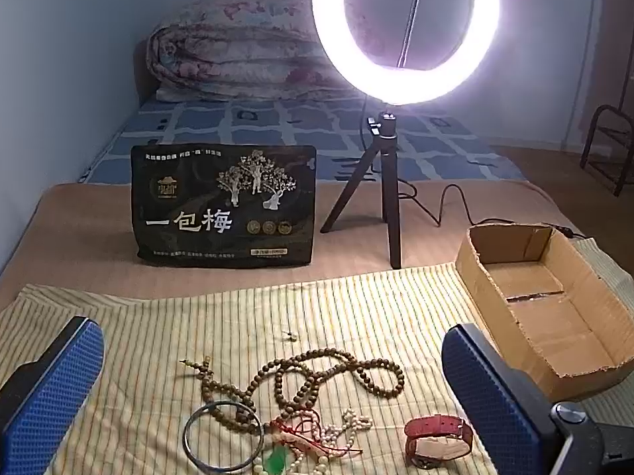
Work out how far the cardboard box located at column 556, row 322 is from the camera's viewpoint. Report lengths in centimetres. 40.9 centimeters.
How wide is the black printed bag from the gripper's point of view? Report lengths in centimetres. 15.6 centimeters.
Do you think the red-strap watch or the black printed bag is closer to the camera? The red-strap watch.
What would a ruler say the black printed bag is, lengthwise? Report lengths in centimetres. 23.1 centimeters.
